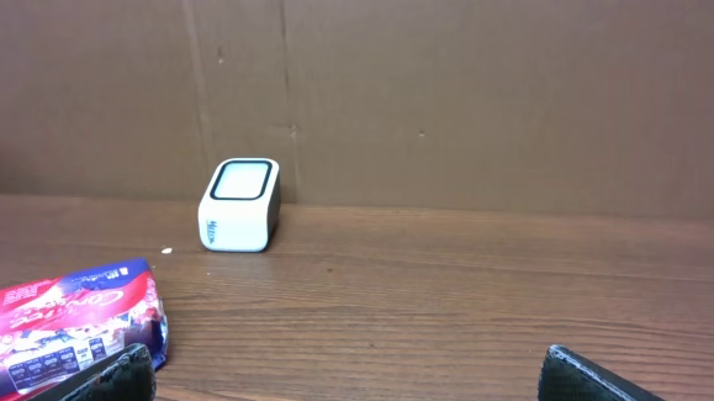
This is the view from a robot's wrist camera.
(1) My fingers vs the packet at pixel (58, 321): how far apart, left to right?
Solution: Around 222 millimeters to the left.
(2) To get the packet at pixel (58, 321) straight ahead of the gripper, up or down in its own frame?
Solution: Go down.
